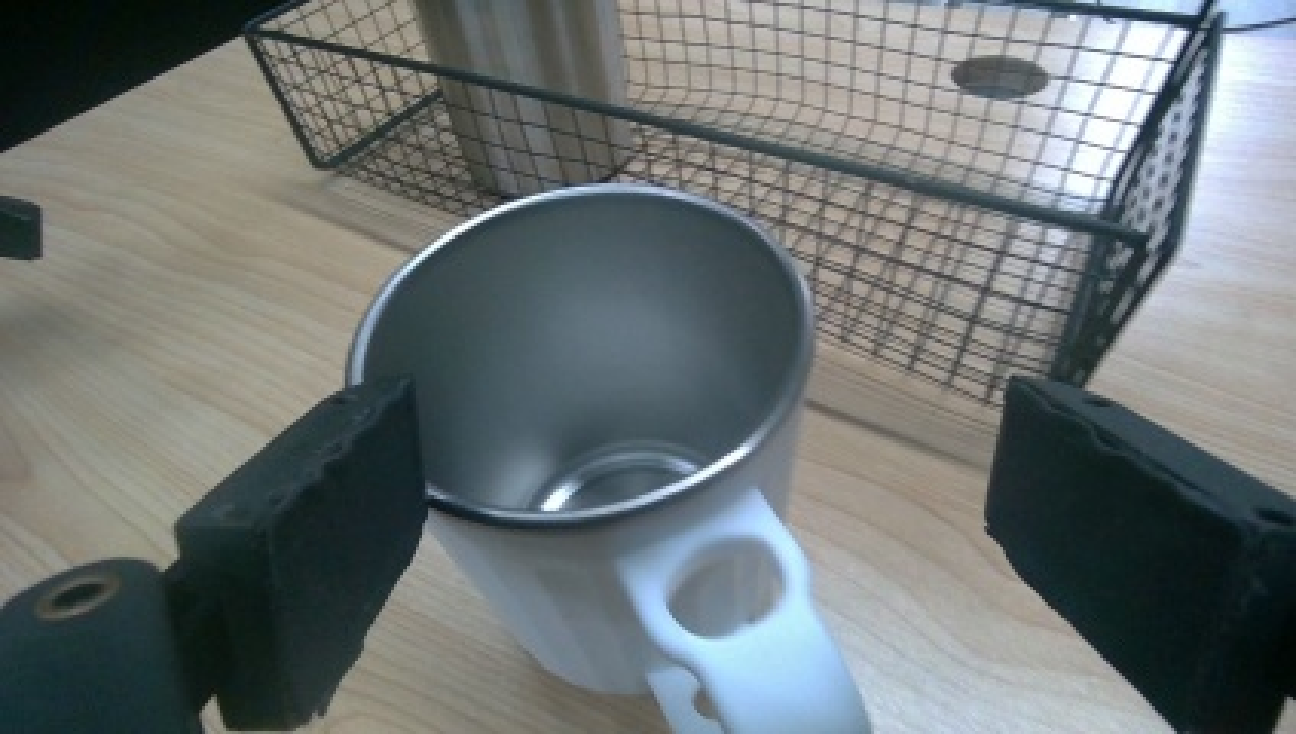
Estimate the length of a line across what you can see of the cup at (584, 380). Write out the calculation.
Real size: about 11.9 cm
Edges: (558, 190), (628, 692)
Size in the image = sqrt((628 - 558)^2 + (692 - 190)^2) = 507 px
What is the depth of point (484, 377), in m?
0.166
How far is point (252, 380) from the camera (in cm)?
26.9
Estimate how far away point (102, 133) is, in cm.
44.0
